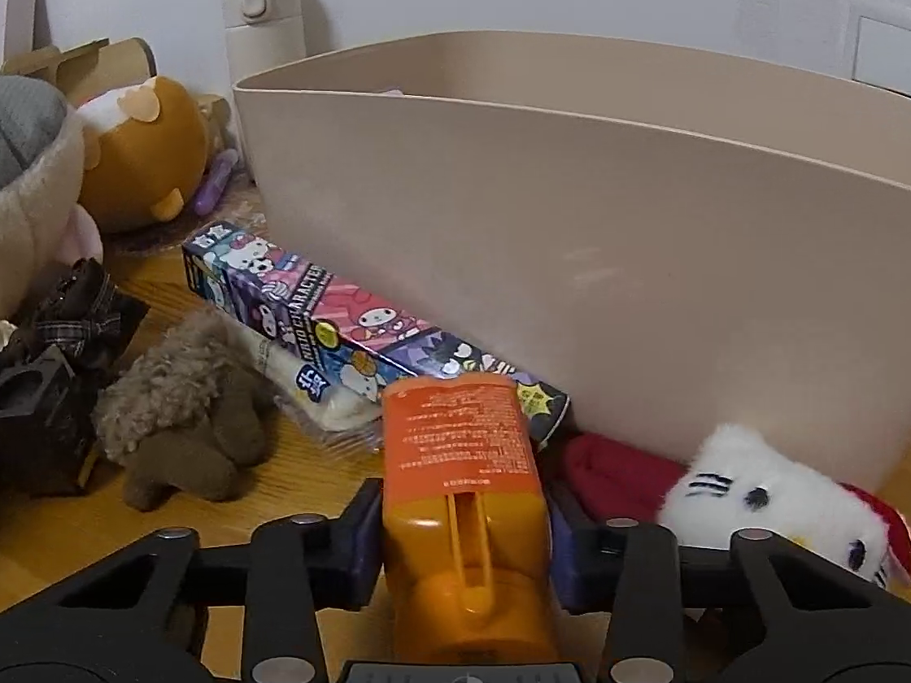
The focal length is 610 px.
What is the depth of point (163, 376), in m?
0.206
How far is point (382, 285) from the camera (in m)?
0.220
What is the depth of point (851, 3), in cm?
31.8
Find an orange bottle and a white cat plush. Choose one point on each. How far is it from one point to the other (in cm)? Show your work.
Orange bottle: at (468, 536), depth ≈ 11.0 cm
White cat plush: at (738, 480), depth ≈ 13.9 cm
Gap across the image ≈ 6.8 cm
Depth gap = 13.9 - 11.0 = 2.9 cm
Total distance = sqrt(gap across the image^2 + depth gap^2) = sqrt(6.8^2 + 2.9^2) = 7.4 cm
